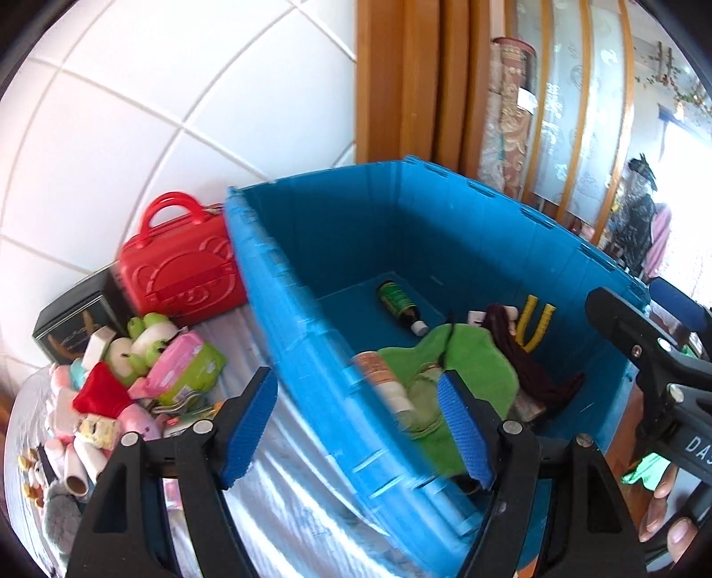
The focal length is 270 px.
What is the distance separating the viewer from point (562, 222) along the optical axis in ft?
3.229

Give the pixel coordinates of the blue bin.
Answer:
(307, 284)

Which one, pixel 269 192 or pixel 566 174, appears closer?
pixel 269 192

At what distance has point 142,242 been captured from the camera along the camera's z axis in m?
0.409

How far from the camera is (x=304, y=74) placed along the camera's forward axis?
494 millimetres

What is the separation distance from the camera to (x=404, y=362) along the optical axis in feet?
1.094

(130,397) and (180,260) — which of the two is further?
(180,260)

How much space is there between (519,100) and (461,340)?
3.400 feet

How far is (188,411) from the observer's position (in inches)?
15.09

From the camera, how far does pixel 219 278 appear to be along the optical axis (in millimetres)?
527

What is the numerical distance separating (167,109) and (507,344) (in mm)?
763

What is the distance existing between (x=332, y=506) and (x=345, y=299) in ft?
1.423

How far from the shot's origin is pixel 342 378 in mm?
152

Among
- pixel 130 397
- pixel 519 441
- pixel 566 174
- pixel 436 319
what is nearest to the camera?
pixel 519 441

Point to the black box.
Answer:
(73, 322)

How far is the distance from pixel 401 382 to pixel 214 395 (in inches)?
13.59

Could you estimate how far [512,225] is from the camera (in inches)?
15.15

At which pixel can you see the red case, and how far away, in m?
(183, 262), 0.462 m

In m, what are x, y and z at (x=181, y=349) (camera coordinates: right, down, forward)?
(-0.309, 0.085, 0.410)

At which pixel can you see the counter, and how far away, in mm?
(275, 502), 312 mm

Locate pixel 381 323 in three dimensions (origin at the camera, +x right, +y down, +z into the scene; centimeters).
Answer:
(5.4, 4.7, 57.3)
